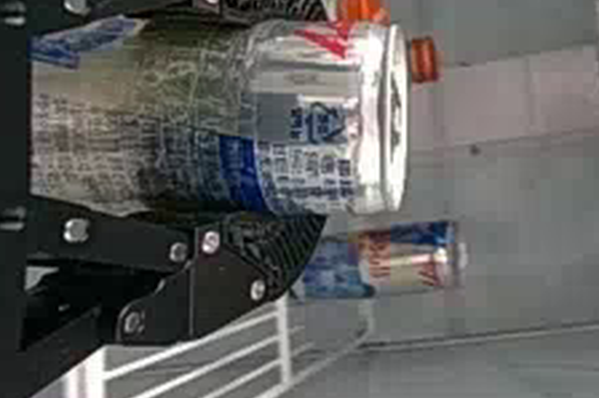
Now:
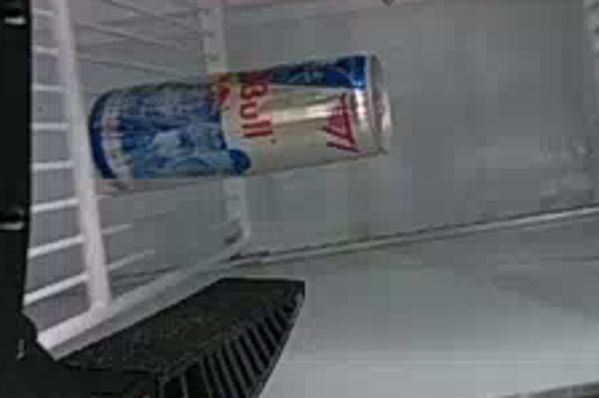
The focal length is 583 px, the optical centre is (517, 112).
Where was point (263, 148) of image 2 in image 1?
[383, 283]
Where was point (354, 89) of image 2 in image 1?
[439, 246]
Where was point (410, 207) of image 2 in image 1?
[488, 311]
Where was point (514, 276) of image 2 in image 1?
[541, 378]
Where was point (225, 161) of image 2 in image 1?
[360, 291]
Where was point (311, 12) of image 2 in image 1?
[420, 163]
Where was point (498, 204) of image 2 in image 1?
[554, 313]
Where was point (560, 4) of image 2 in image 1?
out of view
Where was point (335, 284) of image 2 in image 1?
[427, 373]
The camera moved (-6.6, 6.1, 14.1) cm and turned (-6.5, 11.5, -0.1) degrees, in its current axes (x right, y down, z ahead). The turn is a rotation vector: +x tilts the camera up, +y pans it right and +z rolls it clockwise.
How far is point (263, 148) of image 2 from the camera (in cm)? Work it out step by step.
In image 1: (383, 283)
Lens distortion: small
With the camera's turn undone = (383, 283) rotated by (6.5, -11.5, 0.1) degrees = (257, 222)
Disparity in y = 222 - 148 = 74 px
Pixels from centre = 222 - 112 = 110 px
Depth = (focal length × move down - pixels from centre × move ahead) / disparity = (583 × 6.1 - 110 × 14.1) / 74 = (3556.3 - 1551) / 74 = 2005.3 / 74 = 27.1 cm
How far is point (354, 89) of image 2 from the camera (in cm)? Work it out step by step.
In image 1: (439, 246)
Lens distortion: small
With the camera's turn undone = (439, 246) rotated by (6.5, -11.5, 0.1) degrees = (317, 182)
Disparity in y = 182 - 89 = 93 px
Pixels from centre = 182 - 112 = 70 px
Depth = (focal length × move down - pixels from centre × move ahead) / disparity = (583 × 6.1 - 70 × 14.1) / 93 = (3556.3 - 987) / 93 = 2569.3 / 93 = 27.6 cm
